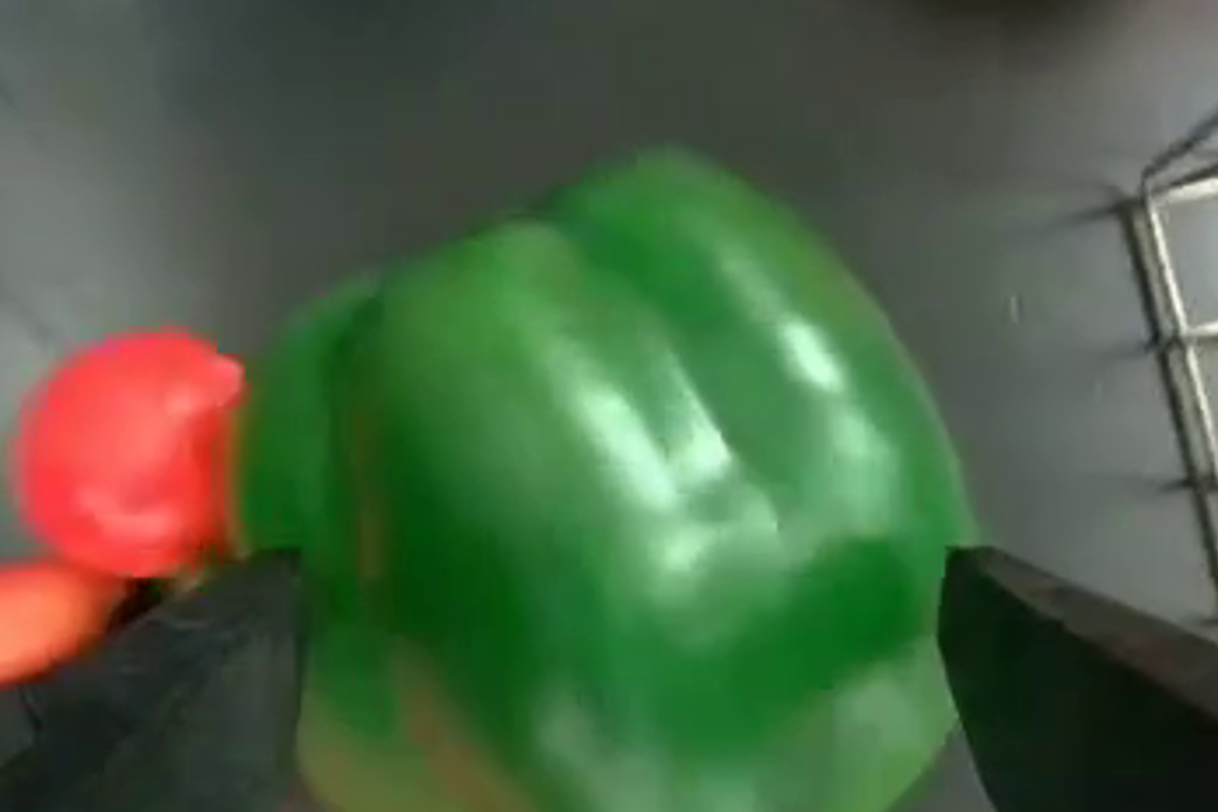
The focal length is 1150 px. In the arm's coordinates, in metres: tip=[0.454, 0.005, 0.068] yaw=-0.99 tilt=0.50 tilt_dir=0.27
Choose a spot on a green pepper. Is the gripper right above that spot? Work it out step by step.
Green pepper: pixel (603, 470)
Where the gripper would land: (657, 610)
Error right in the image ≈ -0.006 m
Error up in the image ≈ 0.012 m
Image right, in the arm's axes = (cos(yaw), sin(yaw)) = (cos(-0.99), sin(-0.99)) = (0.549, -0.836)
Image up, in the arm's axes = (-sin(yaw), cos(yaw)) = (0.836, 0.549)
Move = error right * image right + error up * image up = -0.006 * (0.549, -0.836) + 0.012 * (0.836, 0.549) = (0.007, 0.012) m
Target = tip + move = (0.454, 0.005) + (0.007, 0.012) = (0.461, 0.017) m
Length of the move = sqrt(0.007^2 + 0.012^2) = 0.014 m
Lined up (within 0.02 m)? 0.014 < 0.02, so yes
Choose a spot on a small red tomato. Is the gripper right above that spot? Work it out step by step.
Small red tomato: pixel (127, 418)
Where the gripper would land: (657, 610)
Error right in the image ≈ -0.056 m
Error up in the image ≈ 0.022 m
Image right, in the arm's axes = (cos(yaw), sin(yaw)) = (cos(-0.99), sin(-0.99)) = (0.549, -0.836)
Image up, in the arm's axes = (-sin(yaw), cos(yaw)) = (0.836, 0.549)
Move = error right * image right + error up * image up = -0.056 * (0.549, -0.836) + 0.022 * (0.836, 0.549) = (-0.012, 0.059) m
Target = tip + move = (0.454, 0.005) + (-0.012, 0.059) = (0.442, 0.064) m
Length of the move = sqrt((-0.012)^2 + 0.059^2) = 0.060 m
Lined up (within 0.02 m)? 0.060 >= 0.02, so no
